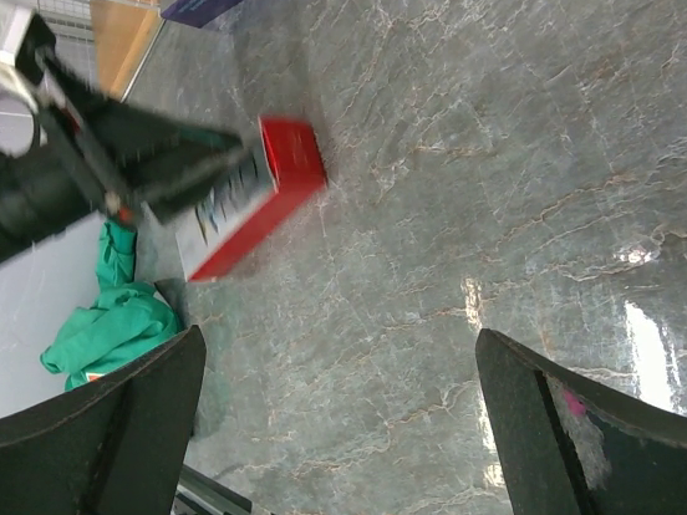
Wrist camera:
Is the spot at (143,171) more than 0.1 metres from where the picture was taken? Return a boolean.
True
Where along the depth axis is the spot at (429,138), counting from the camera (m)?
Approx. 0.253 metres.
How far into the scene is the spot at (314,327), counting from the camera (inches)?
Approx. 13.9 inches.
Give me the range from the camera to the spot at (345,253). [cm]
Approx. 31.6 centimetres.
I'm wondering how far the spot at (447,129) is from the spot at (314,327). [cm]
Approx. 17.3 centimetres.
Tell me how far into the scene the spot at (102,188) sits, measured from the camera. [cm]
Approx. 29.0 centimetres.
